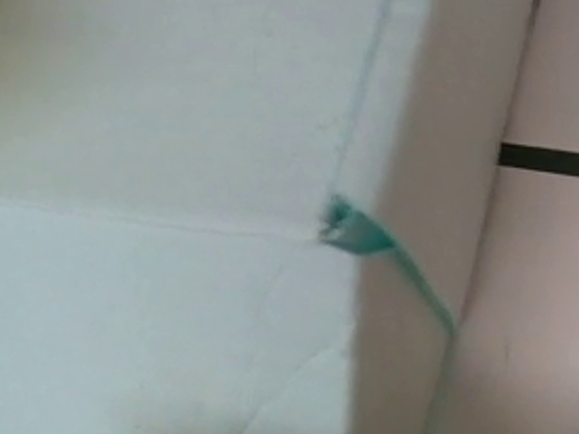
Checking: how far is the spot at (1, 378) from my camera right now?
12.6 cm.
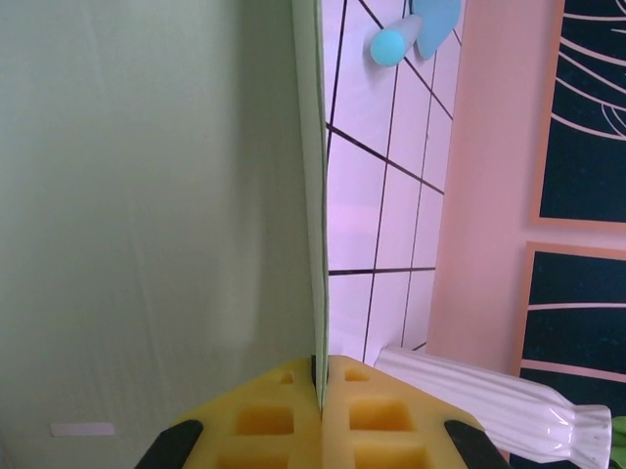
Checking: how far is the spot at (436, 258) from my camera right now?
50.9 cm.
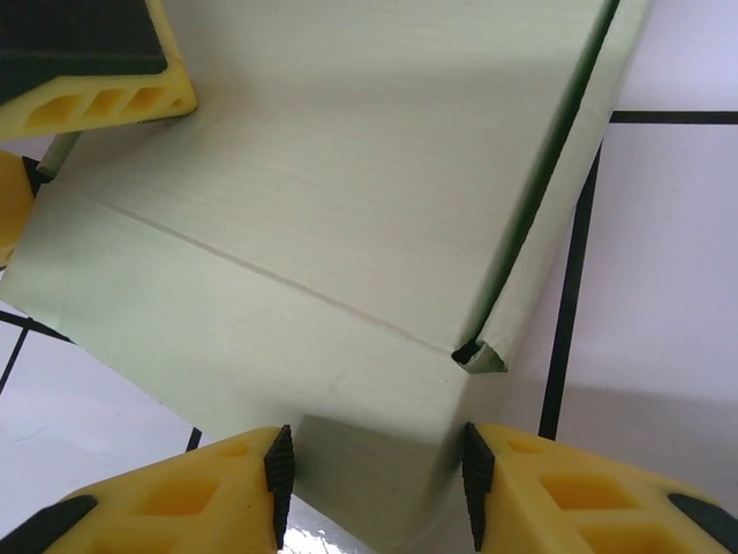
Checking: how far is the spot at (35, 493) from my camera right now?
15.8 cm.
